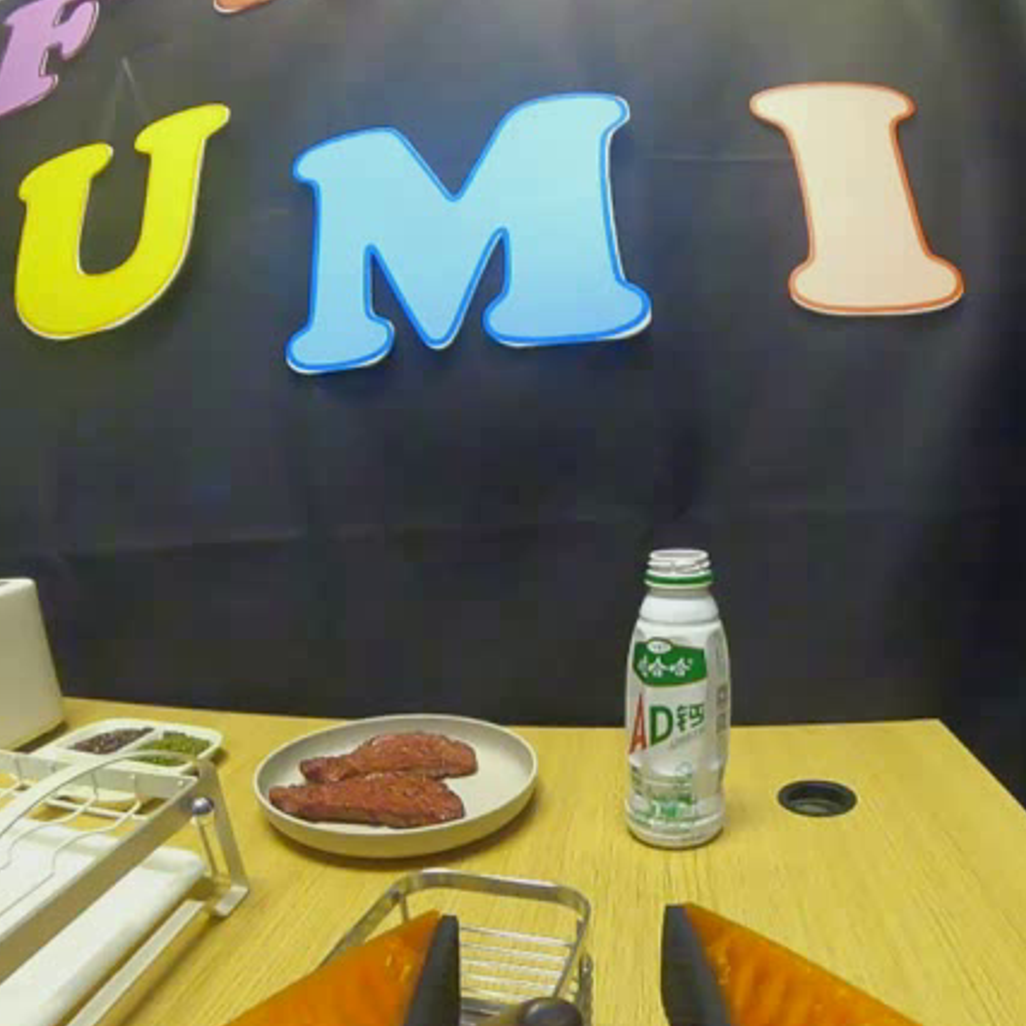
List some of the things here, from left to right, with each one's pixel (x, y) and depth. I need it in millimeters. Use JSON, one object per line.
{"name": "yellow letter", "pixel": [54, 296], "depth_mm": 692}
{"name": "white plate", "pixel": [503, 786], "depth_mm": 547}
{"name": "blue letter", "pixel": [539, 186], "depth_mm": 630}
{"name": "white bottle", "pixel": [678, 659], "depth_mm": 436}
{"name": "orange letter", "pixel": [871, 253], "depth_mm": 606}

